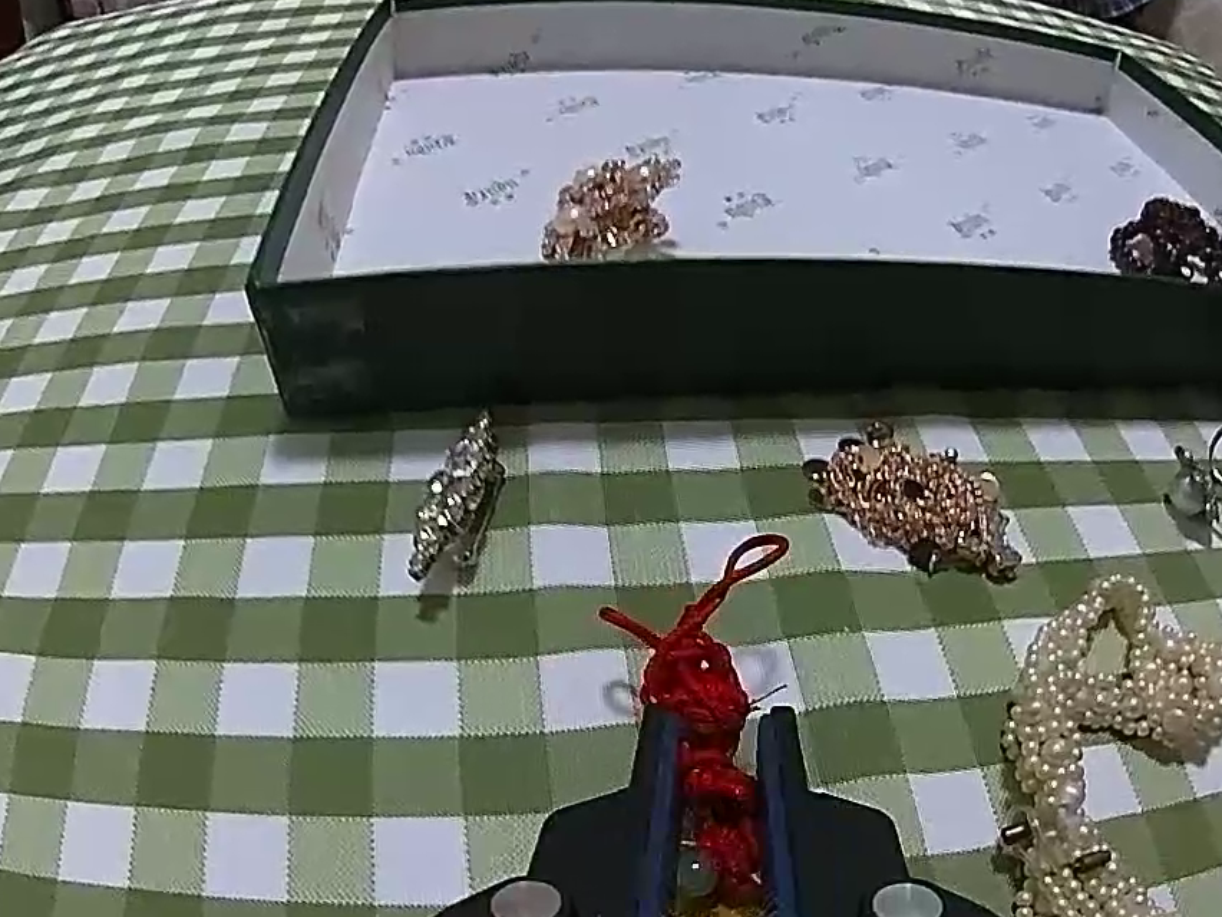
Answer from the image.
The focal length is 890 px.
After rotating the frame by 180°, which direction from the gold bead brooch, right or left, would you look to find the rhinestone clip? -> right
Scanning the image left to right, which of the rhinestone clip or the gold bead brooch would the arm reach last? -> the gold bead brooch
